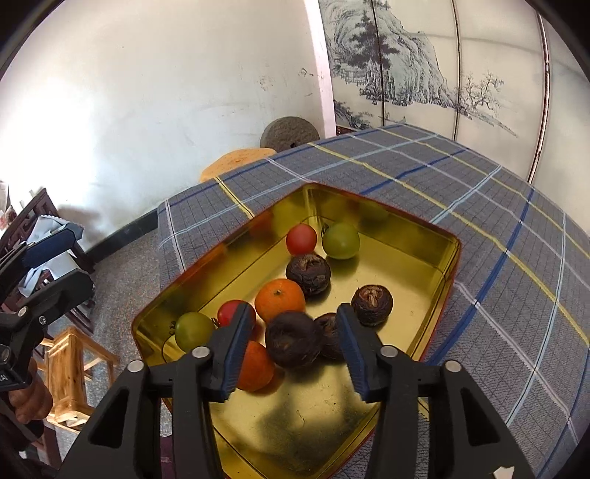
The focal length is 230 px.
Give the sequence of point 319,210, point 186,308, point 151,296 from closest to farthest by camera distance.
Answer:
1. point 186,308
2. point 319,210
3. point 151,296

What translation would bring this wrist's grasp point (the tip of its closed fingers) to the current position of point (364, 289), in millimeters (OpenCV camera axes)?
(56, -5, 44)

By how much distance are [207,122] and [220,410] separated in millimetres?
1569

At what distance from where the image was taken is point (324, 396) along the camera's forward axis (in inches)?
5.40

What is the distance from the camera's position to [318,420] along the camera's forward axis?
0.124 meters

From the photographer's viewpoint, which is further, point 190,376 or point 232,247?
point 232,247

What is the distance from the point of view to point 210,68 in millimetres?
1018

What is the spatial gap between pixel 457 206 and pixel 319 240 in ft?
0.703

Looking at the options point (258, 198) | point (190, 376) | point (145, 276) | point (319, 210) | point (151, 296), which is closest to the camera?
point (190, 376)

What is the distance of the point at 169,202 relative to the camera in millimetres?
379

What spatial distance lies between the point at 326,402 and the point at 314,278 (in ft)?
0.330

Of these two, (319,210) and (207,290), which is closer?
(207,290)

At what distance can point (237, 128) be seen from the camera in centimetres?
137.7

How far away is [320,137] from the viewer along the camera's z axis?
170.6 cm

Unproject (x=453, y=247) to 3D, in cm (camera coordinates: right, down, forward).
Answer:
(13.7, -0.3, 16.0)

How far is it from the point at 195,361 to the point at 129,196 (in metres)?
1.707

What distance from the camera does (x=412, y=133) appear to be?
0.493 metres

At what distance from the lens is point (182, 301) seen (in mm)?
180

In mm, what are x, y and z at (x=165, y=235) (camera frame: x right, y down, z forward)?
(-192, -23, 302)

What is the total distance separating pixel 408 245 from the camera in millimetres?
205

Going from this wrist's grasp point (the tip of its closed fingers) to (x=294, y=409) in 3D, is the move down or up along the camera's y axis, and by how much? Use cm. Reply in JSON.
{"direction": "down", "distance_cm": 7.6}

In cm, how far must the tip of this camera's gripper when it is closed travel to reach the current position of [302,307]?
4.1

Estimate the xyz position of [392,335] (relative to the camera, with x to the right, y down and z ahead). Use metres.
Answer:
(0.080, 0.069, 0.162)

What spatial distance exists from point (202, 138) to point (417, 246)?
1.534 meters

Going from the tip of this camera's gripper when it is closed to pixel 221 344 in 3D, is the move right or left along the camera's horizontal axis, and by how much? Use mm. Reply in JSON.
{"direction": "left", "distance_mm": 30}

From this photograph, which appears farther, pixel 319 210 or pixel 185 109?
pixel 185 109

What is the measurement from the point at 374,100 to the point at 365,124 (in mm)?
211
